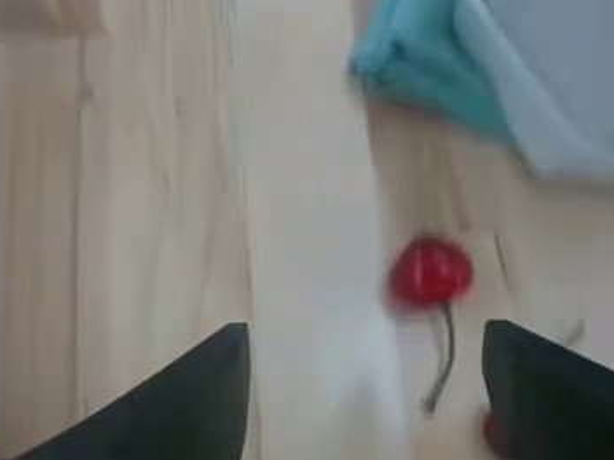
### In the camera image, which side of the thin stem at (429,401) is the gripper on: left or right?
left

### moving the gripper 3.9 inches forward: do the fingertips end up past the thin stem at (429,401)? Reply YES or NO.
YES

